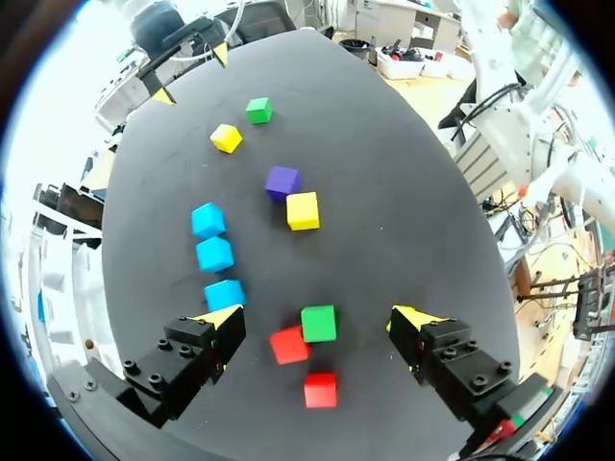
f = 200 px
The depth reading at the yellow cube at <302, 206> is 20.3 centimeters.
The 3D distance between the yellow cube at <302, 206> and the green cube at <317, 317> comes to 11.0 centimeters.
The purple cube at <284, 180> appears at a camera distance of 21.1 centimeters.
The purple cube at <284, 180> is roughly 3.7 centimeters across.
